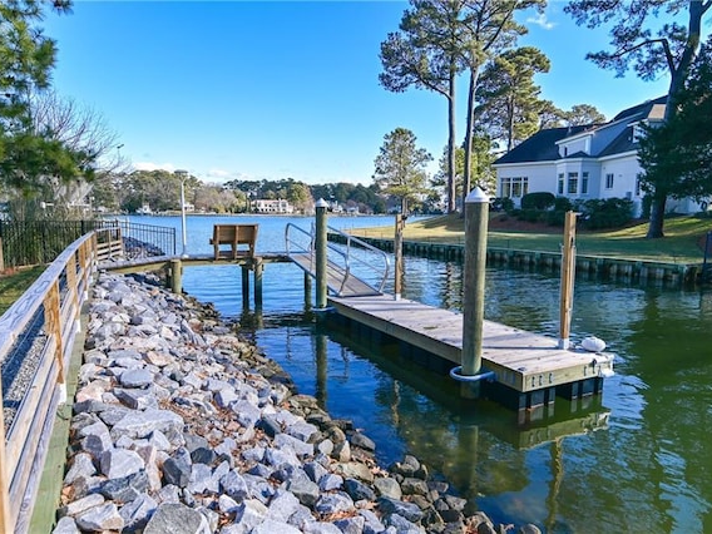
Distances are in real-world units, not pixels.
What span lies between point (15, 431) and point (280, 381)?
14.6ft

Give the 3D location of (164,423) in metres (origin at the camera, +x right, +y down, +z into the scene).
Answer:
(-1.28, 1.04, 3.49)

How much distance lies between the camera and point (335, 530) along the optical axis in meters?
2.82

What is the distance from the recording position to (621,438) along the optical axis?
5.15m

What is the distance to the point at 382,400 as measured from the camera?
20.5 ft

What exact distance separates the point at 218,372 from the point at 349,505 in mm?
3004

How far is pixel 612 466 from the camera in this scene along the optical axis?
458cm

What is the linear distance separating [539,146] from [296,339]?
1154 inches

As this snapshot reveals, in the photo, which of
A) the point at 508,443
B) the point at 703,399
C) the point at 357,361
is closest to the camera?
the point at 508,443

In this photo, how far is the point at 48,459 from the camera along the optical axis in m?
2.64

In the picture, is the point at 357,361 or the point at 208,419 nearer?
the point at 208,419

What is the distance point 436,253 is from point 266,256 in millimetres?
11757

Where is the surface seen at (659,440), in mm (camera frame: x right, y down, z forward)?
(2951, 1686, 5073)

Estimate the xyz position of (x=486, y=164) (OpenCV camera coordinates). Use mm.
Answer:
(11288, -8799, 44996)

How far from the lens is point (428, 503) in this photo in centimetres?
374

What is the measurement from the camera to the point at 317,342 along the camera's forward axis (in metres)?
8.88

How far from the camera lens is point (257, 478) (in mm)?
3276

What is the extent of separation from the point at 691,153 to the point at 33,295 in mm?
20836

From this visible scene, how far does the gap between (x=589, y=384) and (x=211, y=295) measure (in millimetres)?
9943

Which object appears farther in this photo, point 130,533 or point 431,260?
point 431,260

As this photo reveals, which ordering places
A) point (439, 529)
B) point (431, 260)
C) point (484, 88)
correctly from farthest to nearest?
point (484, 88) > point (431, 260) > point (439, 529)

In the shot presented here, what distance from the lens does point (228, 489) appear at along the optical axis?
294 centimetres
